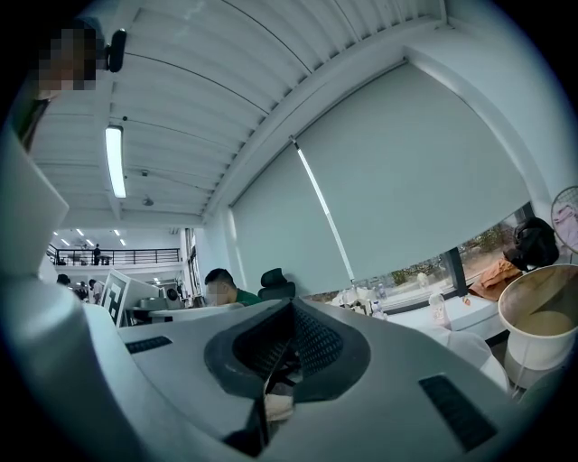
The image puts the spot at pixel <192, 246> at a depth of 448.7 centimetres.
The image puts the spot at pixel <368, 275> at a depth of 100.8 centimetres.
The image puts the spot at pixel <266, 254> at a depth of 178.1 centimetres.
